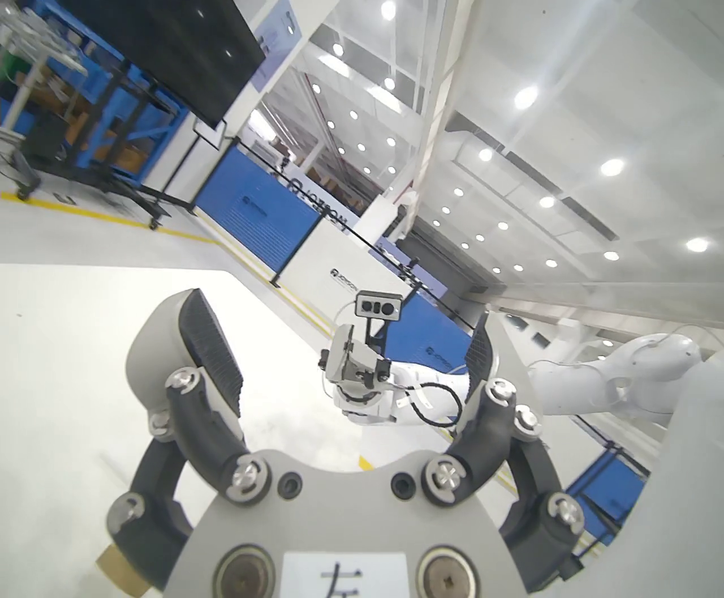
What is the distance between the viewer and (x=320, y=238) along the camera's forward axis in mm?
3091

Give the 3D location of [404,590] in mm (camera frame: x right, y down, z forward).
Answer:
(10, 53, 45)

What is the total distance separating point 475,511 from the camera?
56mm

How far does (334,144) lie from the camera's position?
589.9cm

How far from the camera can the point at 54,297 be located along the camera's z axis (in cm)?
34.2

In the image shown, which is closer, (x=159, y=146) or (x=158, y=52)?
(x=158, y=52)

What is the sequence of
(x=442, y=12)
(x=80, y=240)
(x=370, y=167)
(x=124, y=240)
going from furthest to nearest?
1. (x=370, y=167)
2. (x=442, y=12)
3. (x=124, y=240)
4. (x=80, y=240)

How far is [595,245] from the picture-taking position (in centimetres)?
371.3

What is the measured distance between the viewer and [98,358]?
0.325m

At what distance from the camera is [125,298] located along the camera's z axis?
1.438 ft

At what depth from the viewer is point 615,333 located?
12.498 feet

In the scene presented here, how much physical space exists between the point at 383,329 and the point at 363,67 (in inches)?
184.53

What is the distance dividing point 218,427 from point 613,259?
5.220 metres

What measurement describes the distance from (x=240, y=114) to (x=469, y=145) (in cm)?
313.6

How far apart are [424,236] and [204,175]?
483.0 centimetres

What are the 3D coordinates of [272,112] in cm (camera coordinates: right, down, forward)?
(-168.3, -396.1, 557.0)

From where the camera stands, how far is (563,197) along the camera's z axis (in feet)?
11.296

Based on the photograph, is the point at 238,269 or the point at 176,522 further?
the point at 238,269

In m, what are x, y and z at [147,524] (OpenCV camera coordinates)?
(-0.050, 0.054, 0.060)

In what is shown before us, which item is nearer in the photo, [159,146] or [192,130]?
[159,146]

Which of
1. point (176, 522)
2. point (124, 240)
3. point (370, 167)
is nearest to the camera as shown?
point (176, 522)

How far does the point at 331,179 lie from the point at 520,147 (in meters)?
3.921

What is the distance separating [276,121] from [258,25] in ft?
12.819
